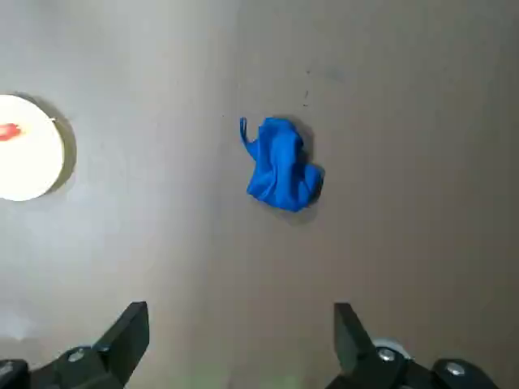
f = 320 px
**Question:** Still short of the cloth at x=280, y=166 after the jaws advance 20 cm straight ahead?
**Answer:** Yes.

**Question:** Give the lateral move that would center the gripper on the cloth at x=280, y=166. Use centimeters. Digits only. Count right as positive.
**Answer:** +4

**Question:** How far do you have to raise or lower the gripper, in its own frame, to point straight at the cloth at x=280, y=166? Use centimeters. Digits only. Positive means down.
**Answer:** -6

